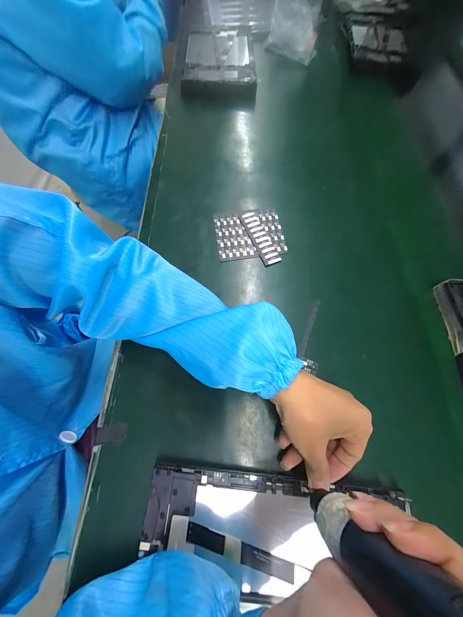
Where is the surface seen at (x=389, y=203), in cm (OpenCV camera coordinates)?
(80.1, -53.6, 117.8)

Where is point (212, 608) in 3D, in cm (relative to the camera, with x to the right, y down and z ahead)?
(-1.1, 18.4, 14.2)

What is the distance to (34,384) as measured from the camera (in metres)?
0.25

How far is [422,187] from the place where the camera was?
1092 mm

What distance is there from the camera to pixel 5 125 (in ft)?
1.62

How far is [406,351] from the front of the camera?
11.73 inches

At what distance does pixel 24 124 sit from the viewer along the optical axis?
484 mm

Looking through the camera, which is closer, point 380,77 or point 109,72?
point 109,72

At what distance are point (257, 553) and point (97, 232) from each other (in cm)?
34.1

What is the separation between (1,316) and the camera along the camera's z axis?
18.7 centimetres

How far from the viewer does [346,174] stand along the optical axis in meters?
1.09

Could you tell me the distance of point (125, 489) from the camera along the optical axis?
236 millimetres

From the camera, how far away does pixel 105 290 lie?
0.785 feet

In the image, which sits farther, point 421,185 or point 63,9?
point 421,185

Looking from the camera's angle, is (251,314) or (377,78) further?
(377,78)

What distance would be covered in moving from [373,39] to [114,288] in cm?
94.0

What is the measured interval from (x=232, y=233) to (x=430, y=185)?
1248 millimetres

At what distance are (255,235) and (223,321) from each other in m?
0.19

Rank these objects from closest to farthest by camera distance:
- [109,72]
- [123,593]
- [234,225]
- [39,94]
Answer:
[123,593], [234,225], [39,94], [109,72]

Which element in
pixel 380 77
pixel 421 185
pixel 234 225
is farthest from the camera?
pixel 421 185

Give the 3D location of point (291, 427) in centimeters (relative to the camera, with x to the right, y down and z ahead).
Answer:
(5.1, 10.1, 19.7)

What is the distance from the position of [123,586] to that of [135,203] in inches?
28.19

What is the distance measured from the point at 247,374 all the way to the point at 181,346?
0.212 feet
